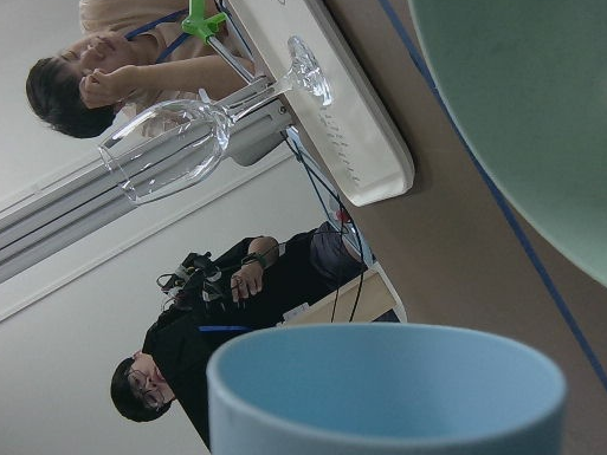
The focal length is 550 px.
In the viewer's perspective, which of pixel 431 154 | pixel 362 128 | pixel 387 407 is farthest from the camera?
pixel 362 128

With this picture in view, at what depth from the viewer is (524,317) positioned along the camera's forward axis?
372mm

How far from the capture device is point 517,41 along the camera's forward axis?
0.17 meters

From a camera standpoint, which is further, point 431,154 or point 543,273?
point 431,154

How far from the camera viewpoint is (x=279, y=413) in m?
0.16

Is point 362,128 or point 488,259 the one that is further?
point 362,128

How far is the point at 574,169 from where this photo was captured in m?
0.17

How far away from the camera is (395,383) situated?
0.554 ft

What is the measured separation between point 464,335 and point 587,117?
3.06 inches

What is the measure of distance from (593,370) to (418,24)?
0.25 m

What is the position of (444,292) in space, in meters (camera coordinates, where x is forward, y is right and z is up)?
(0.513, 0.132, -0.061)

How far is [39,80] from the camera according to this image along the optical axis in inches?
50.23

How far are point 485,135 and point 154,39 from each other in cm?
143.4

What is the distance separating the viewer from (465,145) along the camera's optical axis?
0.32 meters

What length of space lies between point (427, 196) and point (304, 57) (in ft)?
0.58

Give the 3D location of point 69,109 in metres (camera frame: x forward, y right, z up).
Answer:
(1.289, -0.541, 0.274)

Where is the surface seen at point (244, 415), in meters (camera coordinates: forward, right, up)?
(0.110, -0.012, -0.037)

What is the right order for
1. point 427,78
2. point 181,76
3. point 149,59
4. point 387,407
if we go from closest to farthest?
1. point 387,407
2. point 427,78
3. point 181,76
4. point 149,59

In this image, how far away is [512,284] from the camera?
0.36 metres

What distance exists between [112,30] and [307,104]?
105.9cm

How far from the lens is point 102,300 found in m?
2.51

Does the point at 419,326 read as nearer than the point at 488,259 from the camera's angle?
Yes

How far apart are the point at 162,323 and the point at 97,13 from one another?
32.24 inches
